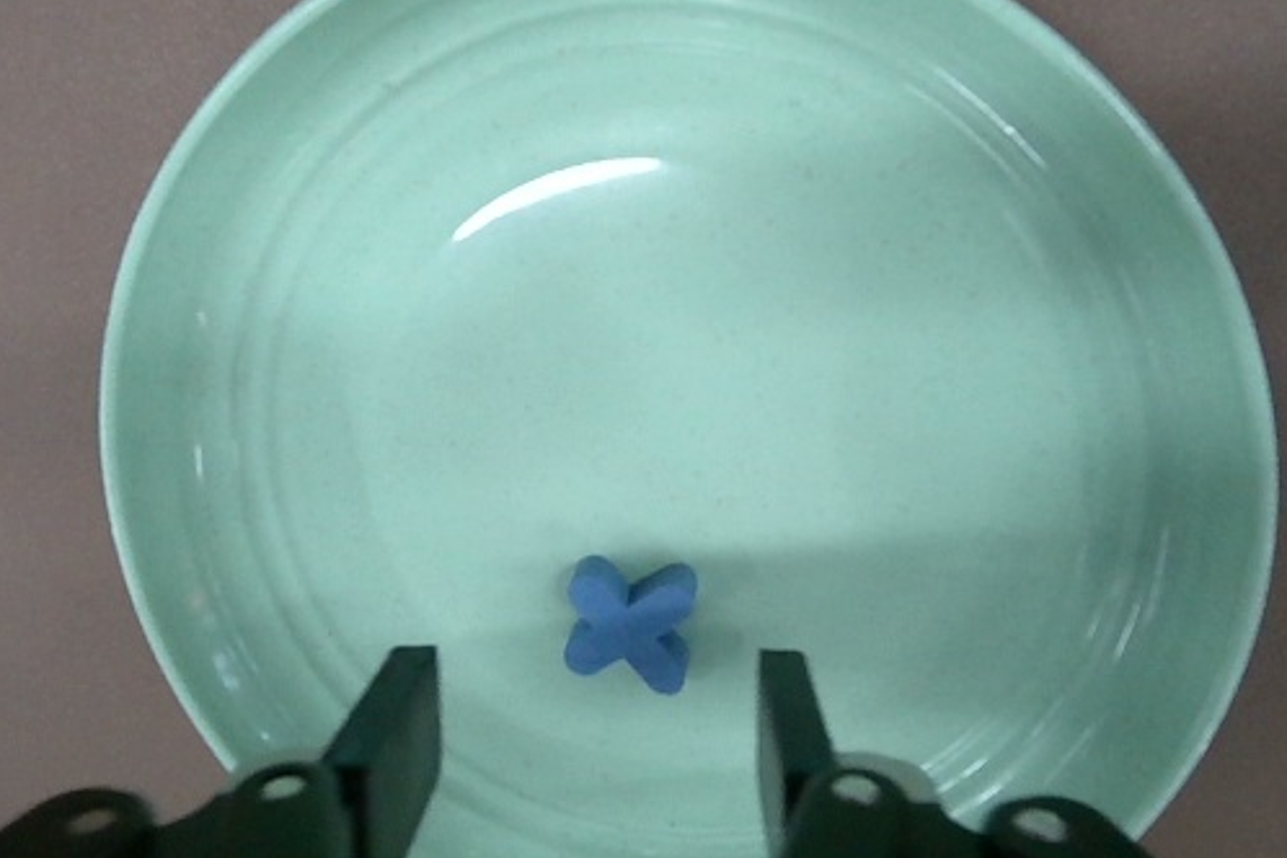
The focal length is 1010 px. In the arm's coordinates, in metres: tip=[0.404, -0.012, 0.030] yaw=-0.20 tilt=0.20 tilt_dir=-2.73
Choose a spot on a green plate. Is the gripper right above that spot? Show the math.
Green plate: at (856, 244)
Going straight down, the gripper lands at: (627, 651)
Offset right in the picture: about 0.042 m
Offset up in the picture: about 0.077 m
Picture right, in the arm's axes = (cos(yaw), sin(yaw)) = (cos(-0.20), sin(-0.20)) = (0.980, -0.199)
Picture up, in the arm's axes = (-sin(yaw), cos(yaw)) = (0.199, 0.980)
Move = offset right * picture right + offset up * picture up = 0.042 * (0.980, -0.199) + 0.077 * (0.199, 0.980) = (0.056, 0.067) m
Goal = tip + move = (0.404, -0.012) + (0.056, 0.067) = (0.460, 0.055) m
Length of the move = sqrt(0.056^2 + 0.067^2) = 0.087 m
Lined up (within 0.02 m)? 0.087 >= 0.02, so no
